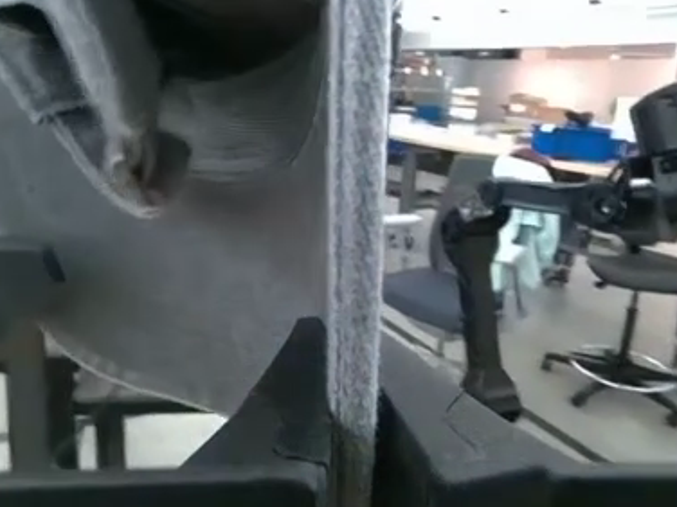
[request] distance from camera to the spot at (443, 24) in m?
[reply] That's 5.38 m.
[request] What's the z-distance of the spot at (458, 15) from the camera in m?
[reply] Looks like 5.33 m.
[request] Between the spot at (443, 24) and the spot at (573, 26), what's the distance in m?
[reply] Around 1.09 m, point to point.
